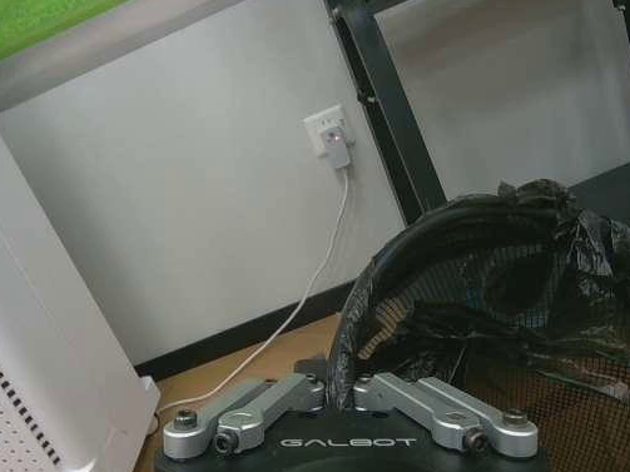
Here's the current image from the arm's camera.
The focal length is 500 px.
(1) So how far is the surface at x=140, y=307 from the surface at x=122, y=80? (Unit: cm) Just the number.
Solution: 50.3
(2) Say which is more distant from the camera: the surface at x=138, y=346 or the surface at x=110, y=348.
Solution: surface at x=138, y=346
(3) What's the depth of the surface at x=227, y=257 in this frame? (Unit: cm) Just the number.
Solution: 112.1
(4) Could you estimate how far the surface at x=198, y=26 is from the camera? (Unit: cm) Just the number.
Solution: 99.6
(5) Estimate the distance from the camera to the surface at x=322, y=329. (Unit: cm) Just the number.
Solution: 110.9
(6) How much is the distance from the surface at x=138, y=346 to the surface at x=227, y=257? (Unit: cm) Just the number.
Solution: 31.5
